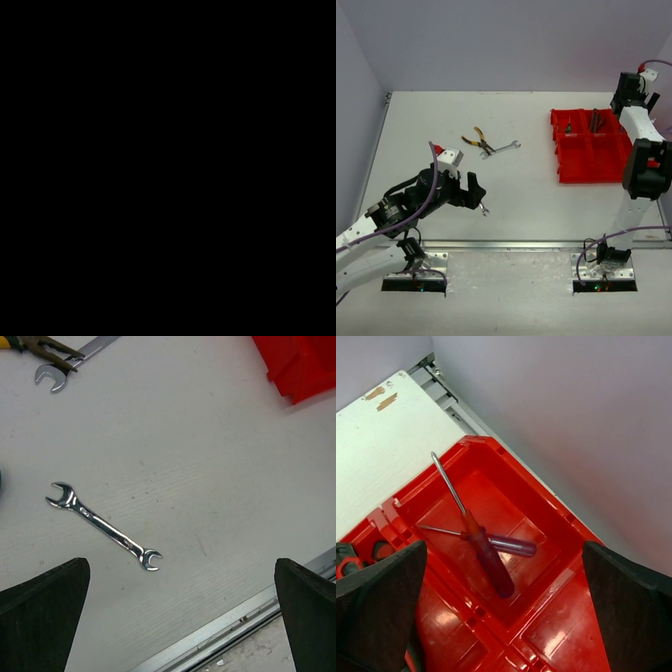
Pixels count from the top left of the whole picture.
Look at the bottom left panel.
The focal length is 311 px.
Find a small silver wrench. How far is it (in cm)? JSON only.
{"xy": [104, 527], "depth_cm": 34.6}
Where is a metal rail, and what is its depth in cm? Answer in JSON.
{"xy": [254, 609], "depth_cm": 38.9}
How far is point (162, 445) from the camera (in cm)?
38.6
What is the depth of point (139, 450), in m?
0.375
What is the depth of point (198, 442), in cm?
40.2
